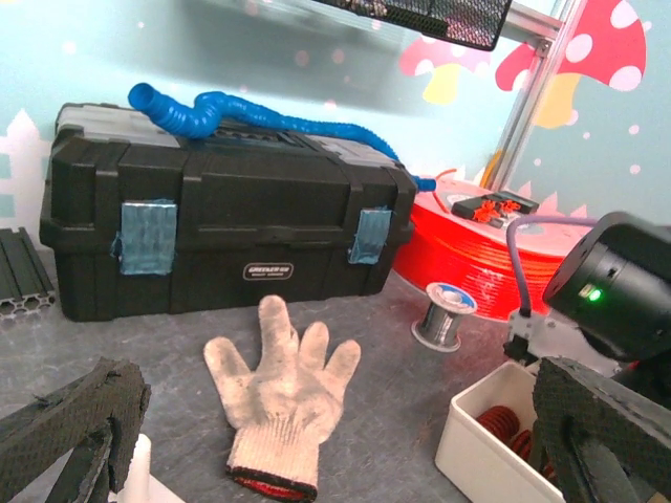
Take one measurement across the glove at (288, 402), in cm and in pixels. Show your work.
True size ≈ 12.4 cm
Opposite edges: (213, 378), (339, 418)
Apparent size = √((339 - 213)² + (418 - 378)²) = 132 px
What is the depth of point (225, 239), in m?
0.427
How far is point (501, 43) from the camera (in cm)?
74.1
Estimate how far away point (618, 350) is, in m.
0.240
